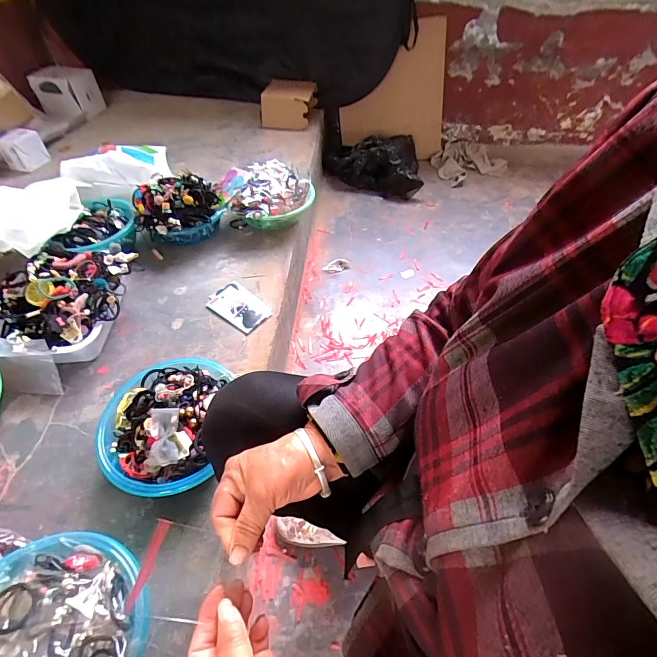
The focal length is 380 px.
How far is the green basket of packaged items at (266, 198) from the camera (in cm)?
105.1
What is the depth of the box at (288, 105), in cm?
155.4
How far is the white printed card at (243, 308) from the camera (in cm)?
85.7
